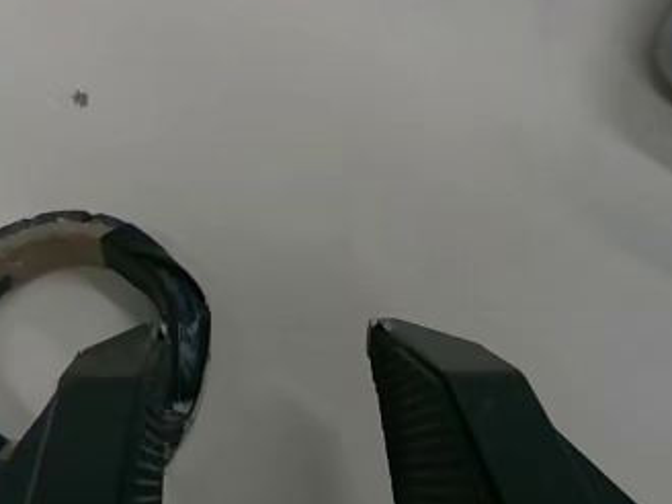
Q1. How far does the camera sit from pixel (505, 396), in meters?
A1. Around 0.074 m.

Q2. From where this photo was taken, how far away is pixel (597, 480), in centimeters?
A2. I'd estimate 6.8 cm.

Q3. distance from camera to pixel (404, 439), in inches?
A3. About 3.5 in from the camera.

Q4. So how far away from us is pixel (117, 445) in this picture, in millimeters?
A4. It's roughly 65 mm from the lens.

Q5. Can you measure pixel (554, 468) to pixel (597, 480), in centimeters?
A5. Around 0.4 cm, point to point.

